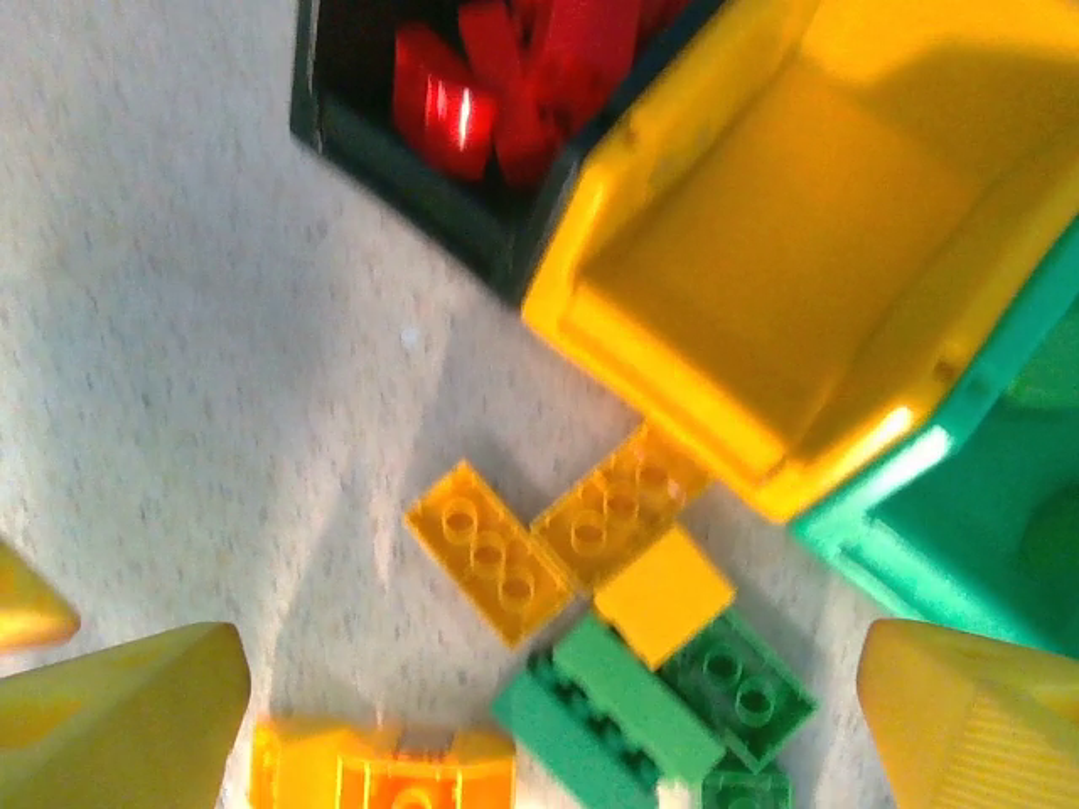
| width across the green brick near <594, 658> | 2.0 centimetres |
| the yellow brick near <665, 597> ↔ the green brick near <594, 658> distance | 3.2 centimetres |
| the green brick near <594, 658> span | 6.4 centimetres |
| depth at the green brick near <594, 658> | 22.5 centimetres |
| width of the yellow brick near <665, 597> | 3.8 centimetres |
